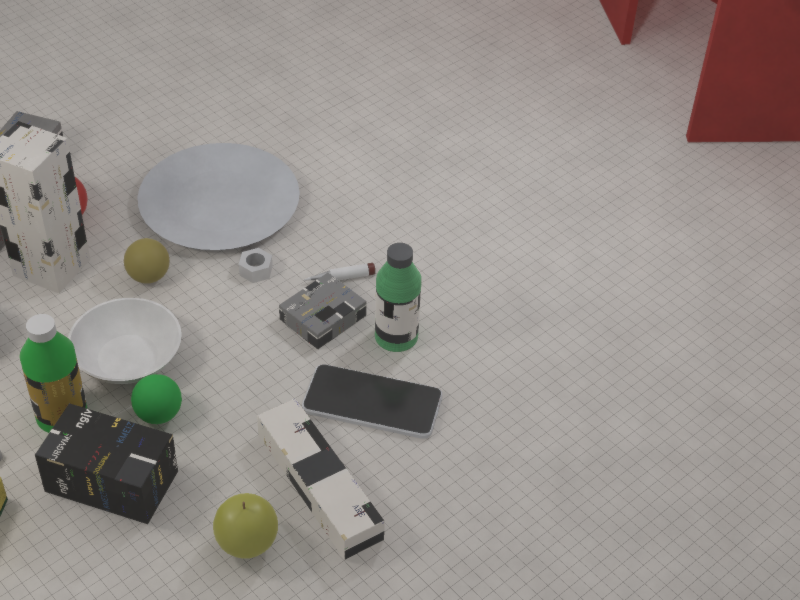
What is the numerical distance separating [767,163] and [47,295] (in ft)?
3.286

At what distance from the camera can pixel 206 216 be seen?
5.775ft

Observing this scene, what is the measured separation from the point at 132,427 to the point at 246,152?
0.537 m

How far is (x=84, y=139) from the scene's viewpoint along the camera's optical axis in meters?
1.868

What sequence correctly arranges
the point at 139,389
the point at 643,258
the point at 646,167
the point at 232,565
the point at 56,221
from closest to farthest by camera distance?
the point at 232,565, the point at 139,389, the point at 56,221, the point at 643,258, the point at 646,167

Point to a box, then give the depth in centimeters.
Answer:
[40,208], 155.6 centimeters

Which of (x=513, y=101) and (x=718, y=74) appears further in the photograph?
(x=513, y=101)

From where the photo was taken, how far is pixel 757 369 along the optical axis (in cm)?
160.9

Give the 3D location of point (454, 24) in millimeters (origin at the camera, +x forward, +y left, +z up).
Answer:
(2092, -86, 433)

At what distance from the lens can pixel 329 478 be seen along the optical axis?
1431 mm

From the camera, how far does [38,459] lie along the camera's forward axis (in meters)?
1.407

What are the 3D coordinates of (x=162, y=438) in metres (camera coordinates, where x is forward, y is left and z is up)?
(1.423, 0.254, -0.148)

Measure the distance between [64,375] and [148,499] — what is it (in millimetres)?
167

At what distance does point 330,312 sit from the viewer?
161.3 centimetres

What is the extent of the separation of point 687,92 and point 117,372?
0.957 meters

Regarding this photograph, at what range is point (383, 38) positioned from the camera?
206.0 centimetres

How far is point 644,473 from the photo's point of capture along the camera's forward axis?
1495 millimetres

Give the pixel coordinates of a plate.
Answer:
(218, 196)

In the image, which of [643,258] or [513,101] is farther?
[513,101]
